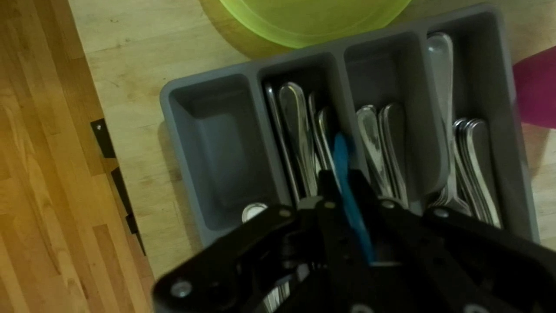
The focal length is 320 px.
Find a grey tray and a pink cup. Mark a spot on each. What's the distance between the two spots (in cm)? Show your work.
Grey tray: at (223, 152), depth: about 27.5 cm
Pink cup: at (539, 89), depth: about 23.1 cm
Difference in the image plane: about 24.1 cm
Depth difference = 27.5 - 23.1 = 4.4 cm
Distance = sqrt(difference in the image plane^2 + depth difference^2) = sqrt(24.1^2 + 4.4^2) = 24.5 cm
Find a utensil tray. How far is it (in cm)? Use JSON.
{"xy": [340, 60], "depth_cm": 22.8}
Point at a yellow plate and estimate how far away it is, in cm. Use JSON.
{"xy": [315, 19], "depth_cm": 26.7}
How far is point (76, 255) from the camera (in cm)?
124.6
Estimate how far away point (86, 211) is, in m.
1.22
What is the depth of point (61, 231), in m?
1.23
